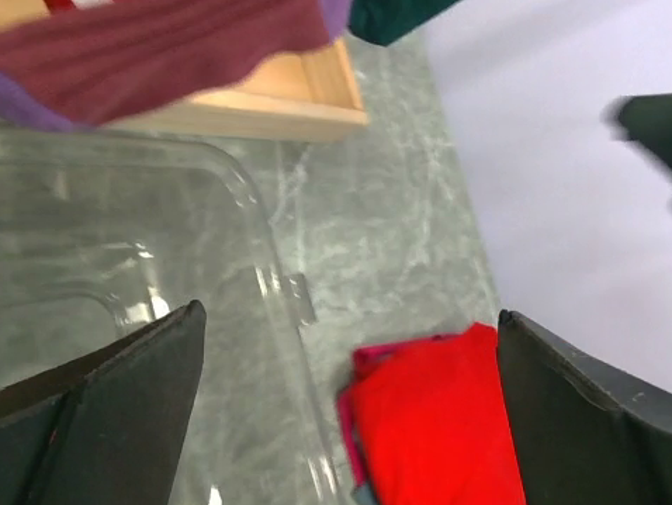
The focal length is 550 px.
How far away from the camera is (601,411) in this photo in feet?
0.258

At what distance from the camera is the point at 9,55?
0.207m

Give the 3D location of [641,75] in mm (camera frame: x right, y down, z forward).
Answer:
(403, -234, 696)

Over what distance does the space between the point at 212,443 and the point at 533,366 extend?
0.326 m

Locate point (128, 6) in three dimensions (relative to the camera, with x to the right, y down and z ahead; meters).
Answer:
(-0.071, -0.085, 0.194)

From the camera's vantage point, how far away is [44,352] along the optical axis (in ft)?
1.069

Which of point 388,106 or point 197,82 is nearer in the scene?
point 197,82

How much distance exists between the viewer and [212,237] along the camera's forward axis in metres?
0.440

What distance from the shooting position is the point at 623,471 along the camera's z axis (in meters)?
0.071

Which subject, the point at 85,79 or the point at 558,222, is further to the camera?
the point at 558,222

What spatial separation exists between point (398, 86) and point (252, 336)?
45.2 cm

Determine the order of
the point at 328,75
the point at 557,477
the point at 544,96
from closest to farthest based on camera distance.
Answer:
the point at 557,477 → the point at 328,75 → the point at 544,96

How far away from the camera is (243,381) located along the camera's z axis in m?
0.425

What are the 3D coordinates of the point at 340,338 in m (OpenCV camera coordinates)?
(0.005, 0.081, 0.520)

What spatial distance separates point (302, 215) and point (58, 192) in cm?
22.3

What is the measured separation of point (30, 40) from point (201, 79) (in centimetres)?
6.0

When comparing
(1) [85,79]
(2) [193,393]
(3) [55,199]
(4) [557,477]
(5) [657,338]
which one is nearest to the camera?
(4) [557,477]

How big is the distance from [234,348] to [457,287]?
38.2 centimetres

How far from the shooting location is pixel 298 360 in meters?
0.474

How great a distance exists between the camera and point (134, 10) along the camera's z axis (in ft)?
0.636

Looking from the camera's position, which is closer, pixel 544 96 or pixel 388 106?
pixel 388 106

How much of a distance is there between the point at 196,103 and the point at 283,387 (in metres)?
0.230

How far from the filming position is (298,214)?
0.525 metres
